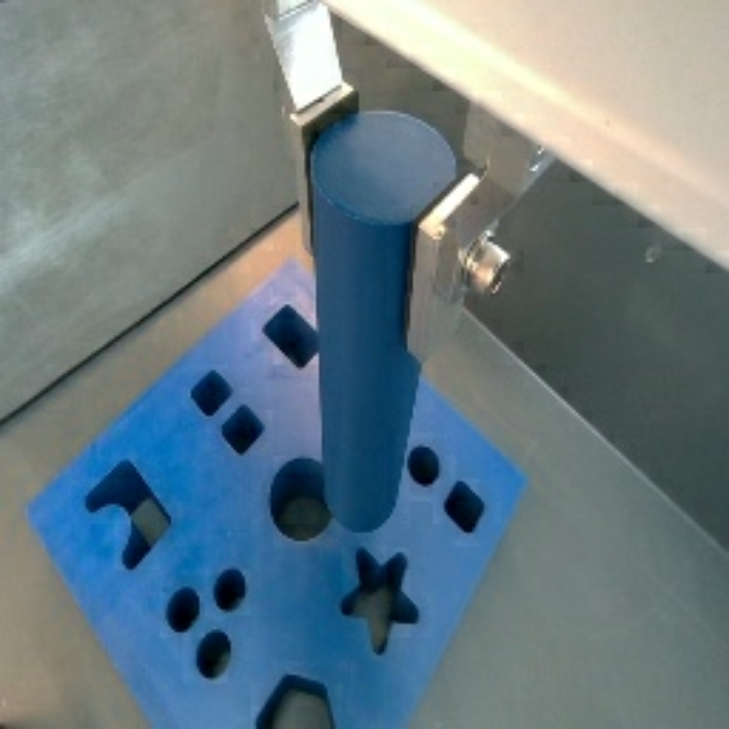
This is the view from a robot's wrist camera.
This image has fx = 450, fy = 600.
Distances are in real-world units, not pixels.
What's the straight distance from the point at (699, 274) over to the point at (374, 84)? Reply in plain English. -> Going straight from the point at (699, 274) to the point at (374, 84) covers 29.8 centimetres.
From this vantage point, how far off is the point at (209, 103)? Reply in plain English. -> Relative to the camera, the point at (209, 103) sits at a depth of 42.5 centimetres.
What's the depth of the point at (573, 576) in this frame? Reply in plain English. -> The distance between the lens and the point at (573, 576) is 32.7 centimetres.
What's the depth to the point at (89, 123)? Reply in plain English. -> The distance from the camera to the point at (89, 123) is 36.9 centimetres.
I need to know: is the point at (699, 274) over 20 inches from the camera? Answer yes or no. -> no
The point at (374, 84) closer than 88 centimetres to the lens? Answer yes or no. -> yes
